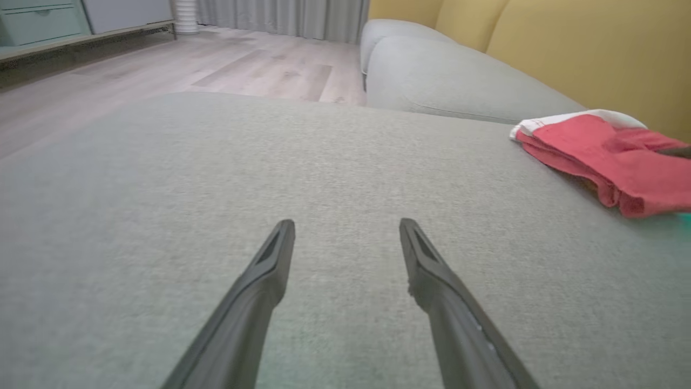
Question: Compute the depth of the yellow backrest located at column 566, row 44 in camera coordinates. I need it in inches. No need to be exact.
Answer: Roughly 34 inches.

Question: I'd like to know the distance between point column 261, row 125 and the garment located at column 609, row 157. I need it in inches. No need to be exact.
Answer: Somewhere around 14 inches.

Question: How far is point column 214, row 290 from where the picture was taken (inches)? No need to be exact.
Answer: Approximately 6 inches.

